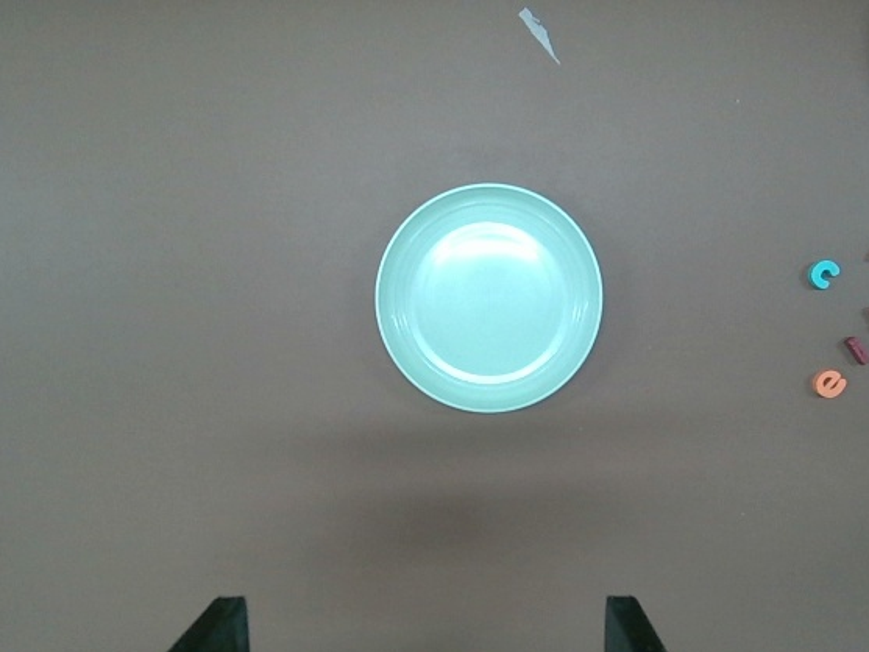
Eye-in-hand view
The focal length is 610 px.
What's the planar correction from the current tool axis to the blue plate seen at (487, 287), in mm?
right: 28; up: 112
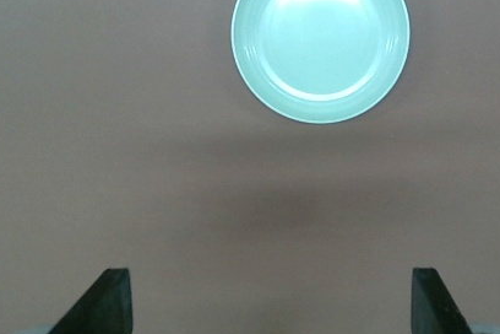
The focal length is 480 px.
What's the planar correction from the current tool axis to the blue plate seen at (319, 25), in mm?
right: 28; up: 112
